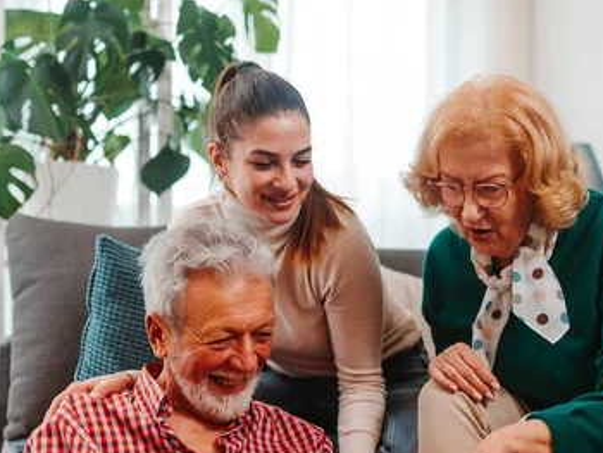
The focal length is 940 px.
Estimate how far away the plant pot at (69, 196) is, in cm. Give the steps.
Endpoints: (23, 205), (115, 217)
Actual size ≈ 27.7 cm
Size in the image = √((115 − 23)² + (217 − 205)²) = 93 px
Distance from the camera = focal length × actual size / size in the image = 940 × 27.7 / 93 = 280.0 cm
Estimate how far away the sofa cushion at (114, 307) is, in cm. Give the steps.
Endpoints: (106, 234), (86, 380)
Actual size ≈ 27.6 cm
Size in the image = √((106 − 86)² + (380 − 234)²) = 147 px
Distance from the camera = focal length × actual size / size in the image = 940 × 27.6 / 147 = 176.5 cm
